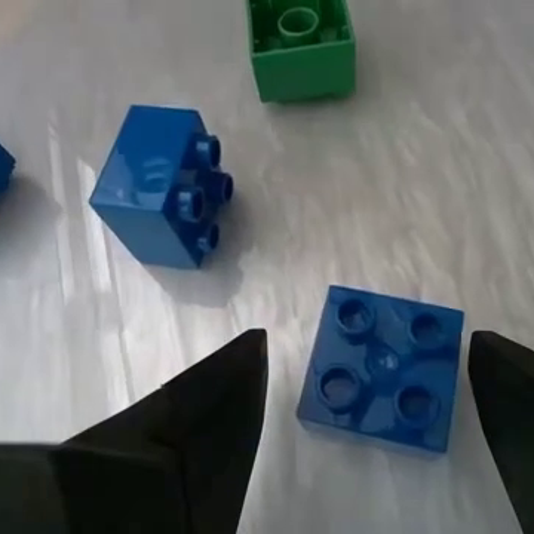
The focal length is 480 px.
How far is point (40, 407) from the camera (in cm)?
12.6
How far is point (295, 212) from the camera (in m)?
0.147
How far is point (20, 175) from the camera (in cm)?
16.2
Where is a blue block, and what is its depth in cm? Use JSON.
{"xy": [381, 370], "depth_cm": 10.7}
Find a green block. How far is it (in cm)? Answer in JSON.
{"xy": [300, 43], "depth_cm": 15.0}
